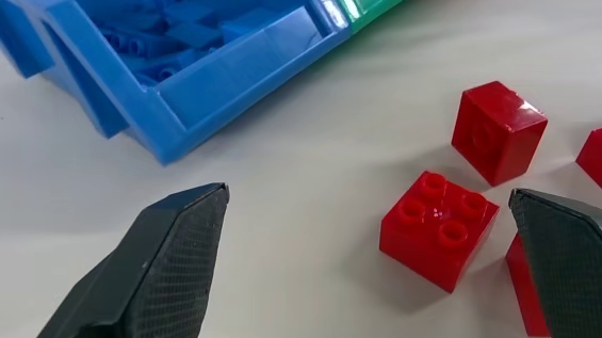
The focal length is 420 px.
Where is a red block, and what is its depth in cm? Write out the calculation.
Position in the image: (434, 228)
Edges: (410, 267), (459, 186)
Size in the image = sqrt((459 - 410)**2 + (267 - 186)**2) = 95 px
True size ~ 3.5 cm
Distance = focal length * true size / size in the image = 420 * 3.5 / 95 = 15.5 cm
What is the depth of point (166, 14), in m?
0.276
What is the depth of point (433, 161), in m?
0.193
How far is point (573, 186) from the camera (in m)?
0.178
